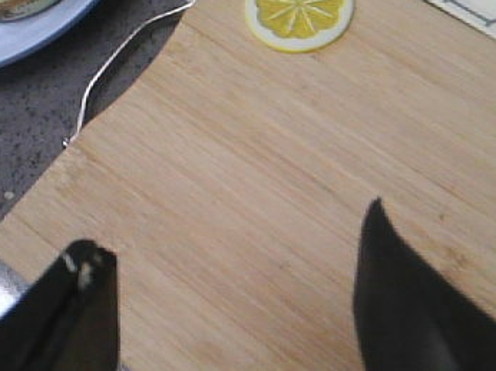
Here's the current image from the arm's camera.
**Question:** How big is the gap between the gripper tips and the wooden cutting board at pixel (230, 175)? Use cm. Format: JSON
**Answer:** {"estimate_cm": 23.1}

